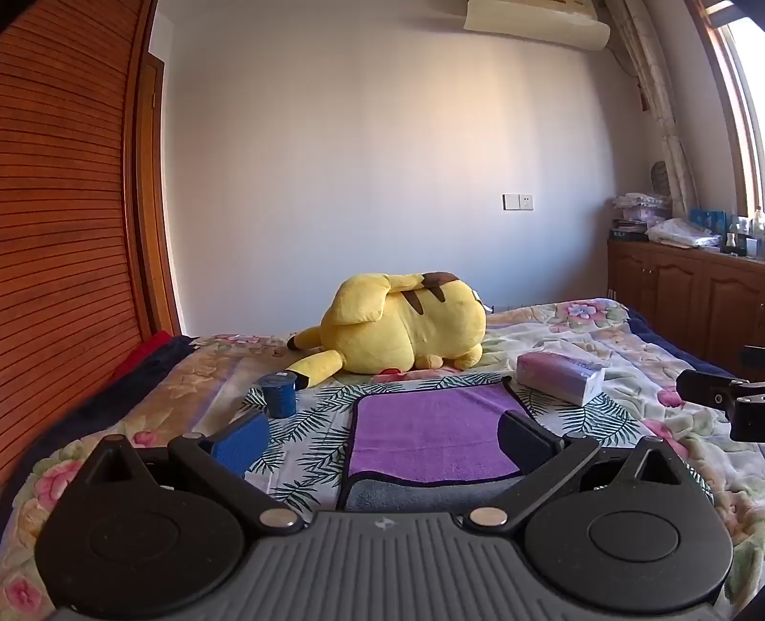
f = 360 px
Which of the yellow plush toy or the tissue pack could be slid right, as the camera sees it, without getting any closer to the other?
Options: the tissue pack | the yellow plush toy
the tissue pack

Suppose the image were accidentally flipped left-to-right. On which side of centre would the tissue pack then be, left or right?
Options: right | left
left

Would someone who claims the cabinet @ <689, 287> lies left of the image centre be mistaken?
Options: yes | no
yes

